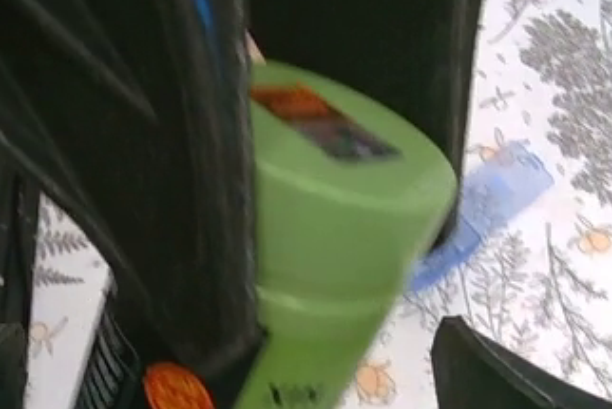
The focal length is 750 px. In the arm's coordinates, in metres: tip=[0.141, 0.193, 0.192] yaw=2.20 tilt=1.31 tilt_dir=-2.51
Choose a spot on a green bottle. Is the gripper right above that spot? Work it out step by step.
Green bottle: pixel (263, 356)
Spot straight below the gripper: (229, 342)
Offset right in the image ≈ 0.004 m
Offset up in the image ≈ -0.013 m
Image right, in the arm's axes = (cos(yaw), sin(yaw)) = (cos(2.20), sin(2.20)) = (-0.589, 0.808)
Image up, in the arm's axes = (-sin(yaw), cos(yaw)) = (-0.808, -0.589)
Move = offset right × image right + offset up × image up = 0.004 × (-0.589, 0.808) + (-0.013) × (-0.808, -0.589) = (0.008, 0.011) m
New position = tip + move = (0.141, 0.193) + (0.008, 0.011) = (0.149, 0.204) m
Length of the move = √(0.008² + 0.011²) = 0.014 m
Lined up (within 0.02 m)? 0.014 < 0.02, so yes
